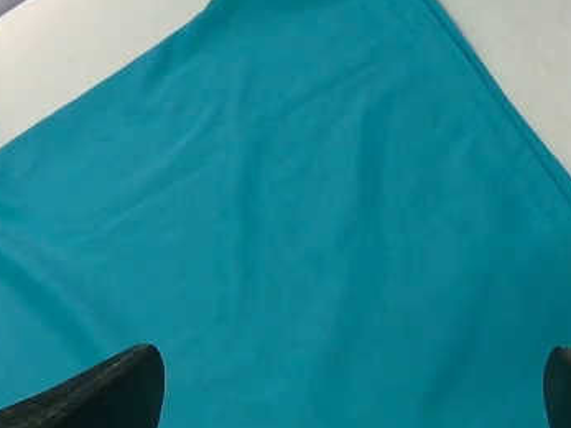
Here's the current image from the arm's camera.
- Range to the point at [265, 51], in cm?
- Depth: 46.3 cm.
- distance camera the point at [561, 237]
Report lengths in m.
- Approximately 0.311 m.
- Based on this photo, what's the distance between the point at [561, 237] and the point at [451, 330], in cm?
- 7.2 cm or so.
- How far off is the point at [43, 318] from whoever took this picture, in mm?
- The depth is 445 mm.
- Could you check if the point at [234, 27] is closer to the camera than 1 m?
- yep
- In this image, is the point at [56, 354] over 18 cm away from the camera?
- yep
